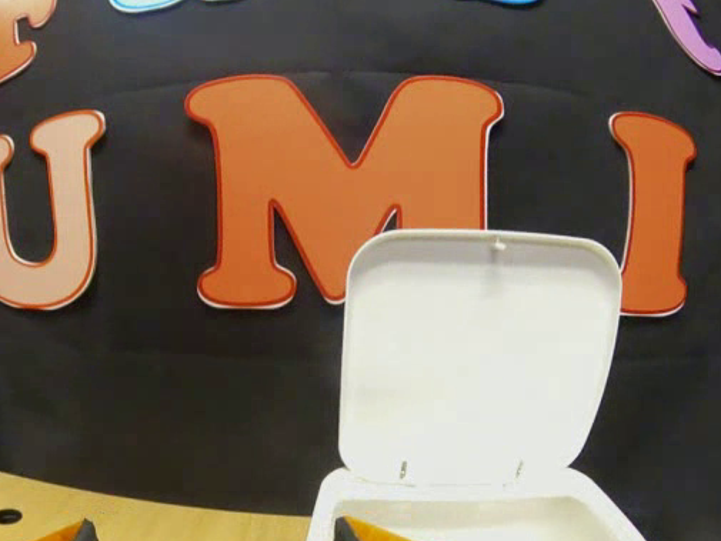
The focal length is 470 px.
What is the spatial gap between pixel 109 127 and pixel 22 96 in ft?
0.566

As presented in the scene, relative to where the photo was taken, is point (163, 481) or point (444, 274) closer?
point (444, 274)

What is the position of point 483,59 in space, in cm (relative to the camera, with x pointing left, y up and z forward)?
(-16.6, 28.0, 47.5)

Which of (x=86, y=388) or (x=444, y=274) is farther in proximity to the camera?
(x=86, y=388)

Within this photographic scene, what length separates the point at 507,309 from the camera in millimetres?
273

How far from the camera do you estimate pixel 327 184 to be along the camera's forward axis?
49.0cm

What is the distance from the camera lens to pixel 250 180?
49.2cm

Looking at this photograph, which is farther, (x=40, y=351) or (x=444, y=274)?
(x=40, y=351)

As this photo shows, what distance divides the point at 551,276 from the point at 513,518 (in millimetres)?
197

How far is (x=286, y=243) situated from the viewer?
509 millimetres

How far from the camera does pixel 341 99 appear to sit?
1.583 ft

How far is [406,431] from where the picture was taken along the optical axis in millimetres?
290

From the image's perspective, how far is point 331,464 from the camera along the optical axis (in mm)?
558

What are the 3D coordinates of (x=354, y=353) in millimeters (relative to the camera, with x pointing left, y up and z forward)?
(3, -59, 287)

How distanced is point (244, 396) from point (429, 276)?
14.63 inches

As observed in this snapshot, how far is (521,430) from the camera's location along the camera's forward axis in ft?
0.938

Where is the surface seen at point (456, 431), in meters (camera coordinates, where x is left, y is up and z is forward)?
(-0.071, -0.117, 0.287)

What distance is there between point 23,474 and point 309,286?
25.37 inches

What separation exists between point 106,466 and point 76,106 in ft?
1.991

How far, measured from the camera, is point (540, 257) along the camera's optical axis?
0.266 m

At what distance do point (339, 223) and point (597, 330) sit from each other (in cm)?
30.4
